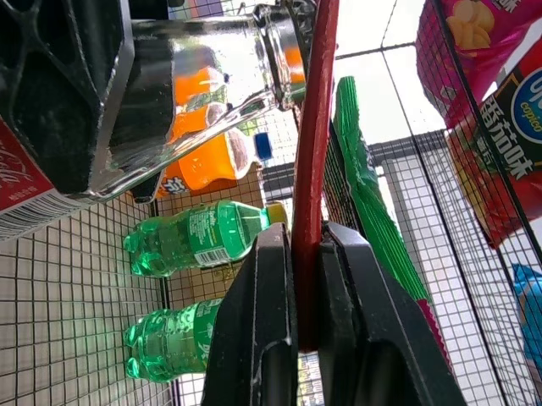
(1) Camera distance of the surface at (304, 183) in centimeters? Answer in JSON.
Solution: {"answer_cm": 7.7}
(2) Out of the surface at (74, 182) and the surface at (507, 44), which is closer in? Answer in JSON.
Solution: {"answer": "surface at (74, 182)"}
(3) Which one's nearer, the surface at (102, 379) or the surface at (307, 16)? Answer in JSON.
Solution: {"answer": "surface at (307, 16)"}
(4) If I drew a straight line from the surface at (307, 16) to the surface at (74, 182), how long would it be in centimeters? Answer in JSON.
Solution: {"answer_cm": 7.4}
